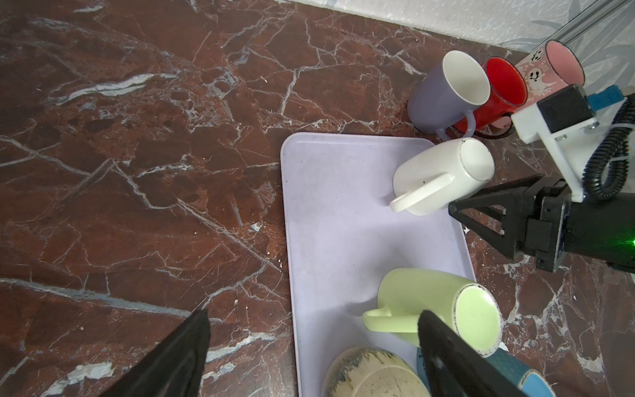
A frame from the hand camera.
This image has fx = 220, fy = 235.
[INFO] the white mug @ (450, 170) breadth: 6.7 cm
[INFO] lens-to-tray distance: 29.6 cm
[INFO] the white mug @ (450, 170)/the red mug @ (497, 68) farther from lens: The red mug
